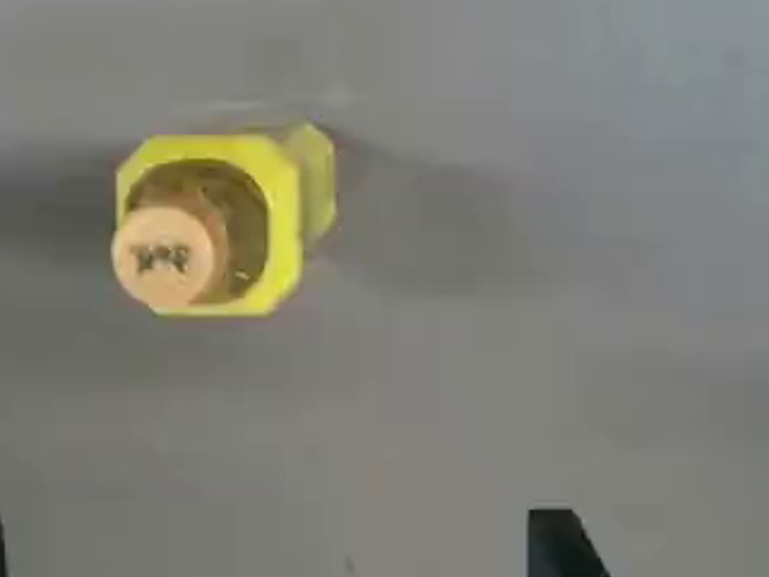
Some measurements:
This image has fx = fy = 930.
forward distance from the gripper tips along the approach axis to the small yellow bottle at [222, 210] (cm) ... 13.0
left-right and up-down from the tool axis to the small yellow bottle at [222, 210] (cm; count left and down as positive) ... [2.3, -3.6]
